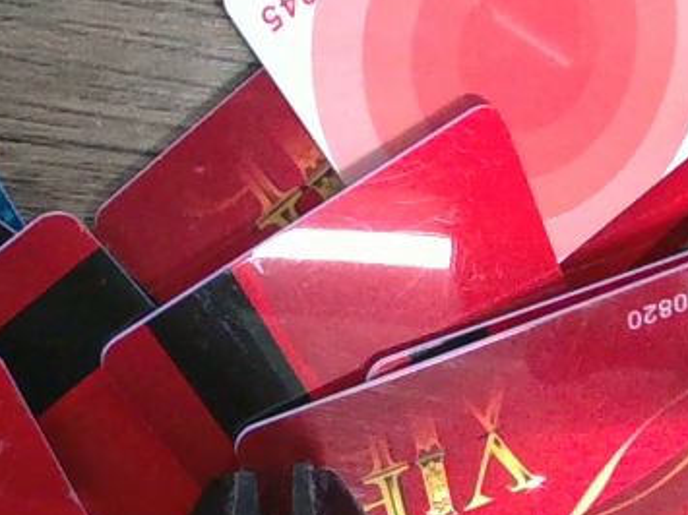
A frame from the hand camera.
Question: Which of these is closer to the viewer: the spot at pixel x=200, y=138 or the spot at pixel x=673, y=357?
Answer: The spot at pixel x=200, y=138.

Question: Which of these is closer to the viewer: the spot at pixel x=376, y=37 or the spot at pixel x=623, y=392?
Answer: The spot at pixel x=376, y=37.

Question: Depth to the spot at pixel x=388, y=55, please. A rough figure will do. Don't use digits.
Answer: Nine centimetres.

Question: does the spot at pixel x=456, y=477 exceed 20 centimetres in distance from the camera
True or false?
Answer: False.

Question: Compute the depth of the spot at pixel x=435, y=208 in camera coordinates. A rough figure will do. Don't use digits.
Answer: Nine centimetres.

